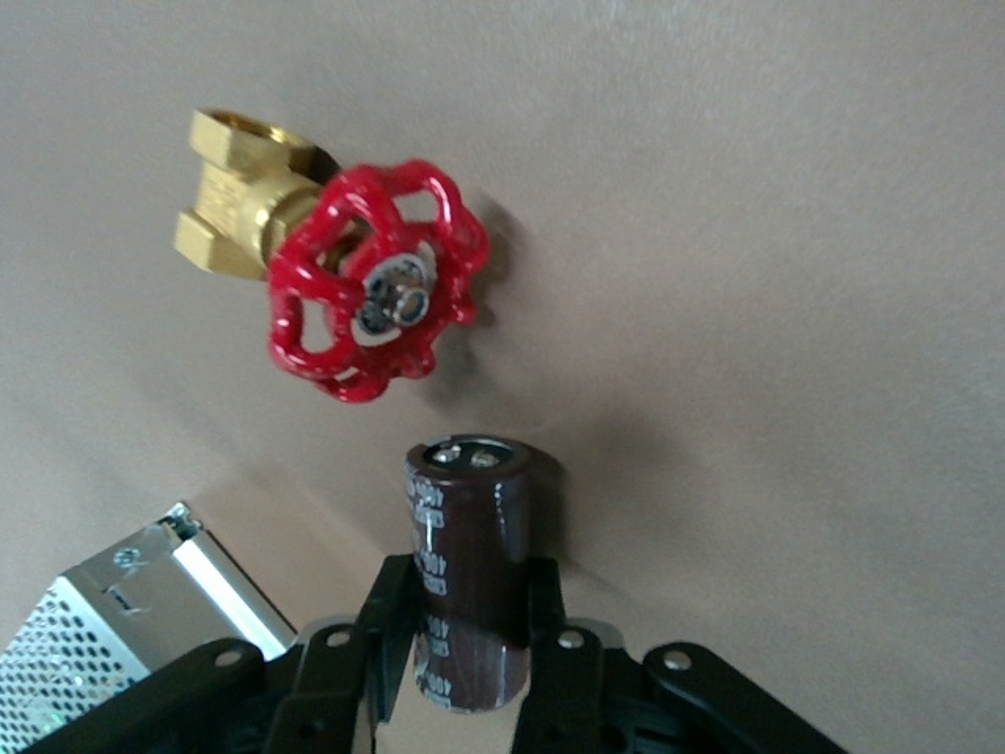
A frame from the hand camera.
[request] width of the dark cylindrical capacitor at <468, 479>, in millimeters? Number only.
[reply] 25
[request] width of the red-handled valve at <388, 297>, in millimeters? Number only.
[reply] 47
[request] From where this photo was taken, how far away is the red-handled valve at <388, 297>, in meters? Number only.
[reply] 0.12
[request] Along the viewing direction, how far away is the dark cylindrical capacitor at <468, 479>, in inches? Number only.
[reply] 5
